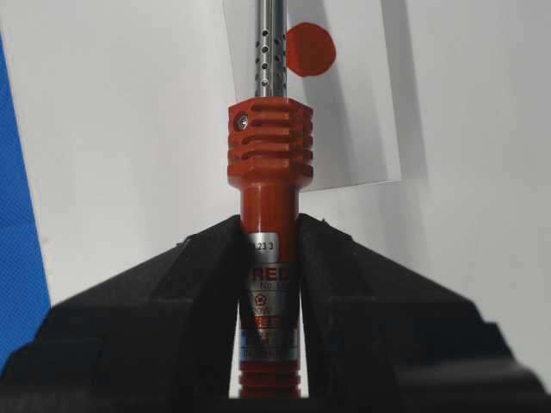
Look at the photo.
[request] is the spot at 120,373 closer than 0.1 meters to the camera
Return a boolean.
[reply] True
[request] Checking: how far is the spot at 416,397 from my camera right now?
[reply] 0.065 meters.
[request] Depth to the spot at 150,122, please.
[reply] 0.211 meters.
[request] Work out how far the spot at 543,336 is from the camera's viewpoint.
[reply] 0.218 meters.
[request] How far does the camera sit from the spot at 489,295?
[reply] 0.217 meters.
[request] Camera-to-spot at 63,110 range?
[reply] 0.210 meters.
